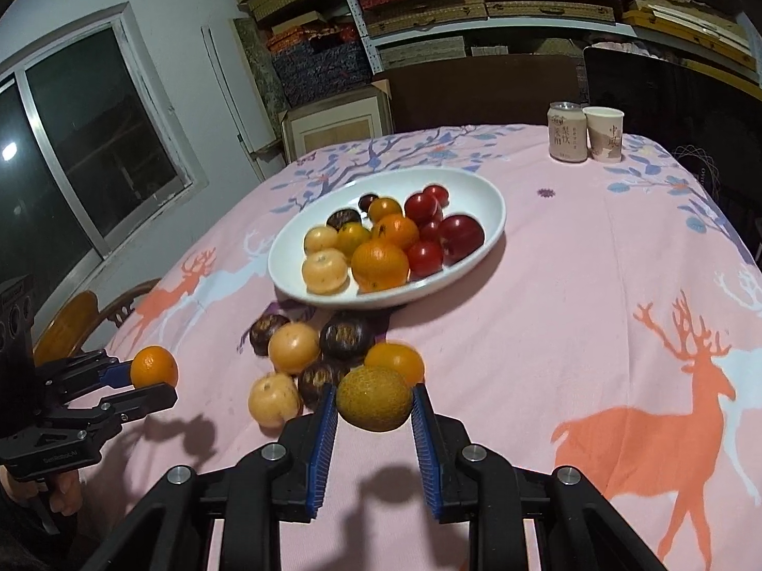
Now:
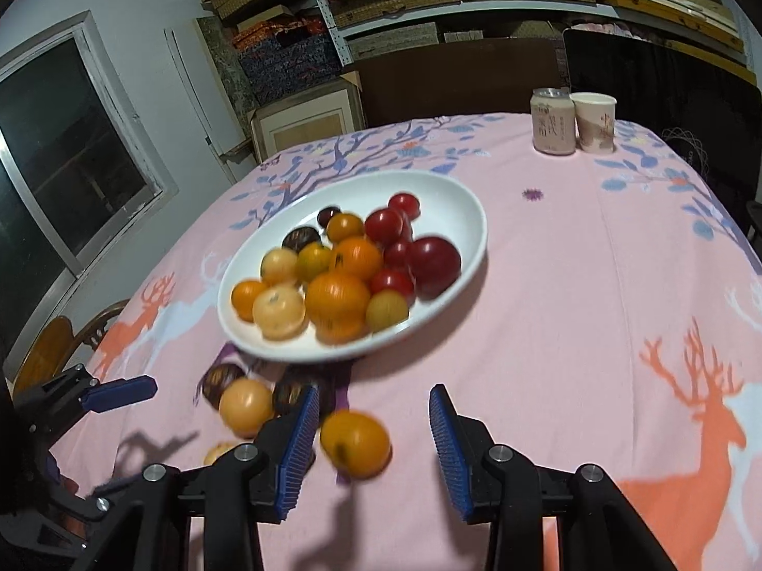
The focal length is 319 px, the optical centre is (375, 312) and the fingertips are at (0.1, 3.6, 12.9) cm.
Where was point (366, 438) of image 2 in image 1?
[405, 359]
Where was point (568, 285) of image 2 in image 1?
[573, 261]
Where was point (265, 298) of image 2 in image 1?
[313, 258]
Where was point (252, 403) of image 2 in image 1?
[299, 343]
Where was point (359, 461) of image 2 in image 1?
[396, 394]
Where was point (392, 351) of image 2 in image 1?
[425, 306]
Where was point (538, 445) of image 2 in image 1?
[549, 374]
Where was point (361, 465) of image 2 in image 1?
[397, 400]
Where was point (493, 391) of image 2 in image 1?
[510, 335]
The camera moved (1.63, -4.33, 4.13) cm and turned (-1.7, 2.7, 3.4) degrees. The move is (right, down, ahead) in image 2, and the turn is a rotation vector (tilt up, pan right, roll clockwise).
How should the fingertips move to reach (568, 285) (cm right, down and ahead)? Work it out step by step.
In image 1: (573, 261)
Lens distortion: too large to triangulate
Depth ≈ 21.3 cm
Right of the camera ≈ 14.8 cm
Down from the camera ≈ -2.1 cm
Offset = (right, down, depth) - fingertips = (14.8, -2.1, 21.3) - (0.1, 3.6, 12.9) = (14.7, -5.7, 8.4) cm
If I closed now, would that point be between the fingertips? no
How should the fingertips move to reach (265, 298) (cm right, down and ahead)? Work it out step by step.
In image 1: (313, 258)
Lens distortion: small
Without the rotation = (313, 258) rotated by (1.7, -2.7, -3.4) degrees = (293, 252)
Disparity in y = 252 - 298 = -46 px
Pixels from centre = 252 - 312 = -60 px
Depth = (focal length × move down - pixels from centre × move ahead) / disparity = (319 × (-4.33) - (-60) × 4.13) / (-46) = (-1381.27 - (-247.8)) / (-46) = -1133.47 / (-46) = 24.6 cm
Right of the camera ≈ -8.9 cm
Down from the camera ≈ -1.2 cm
Offset = (right, down, depth) - fingertips = (-8.9, -1.2, 24.6) - (0.1, 3.6, 12.9) = (-9.0, -4.8, 11.7) cm
If I closed now, would that point be between the fingertips? no
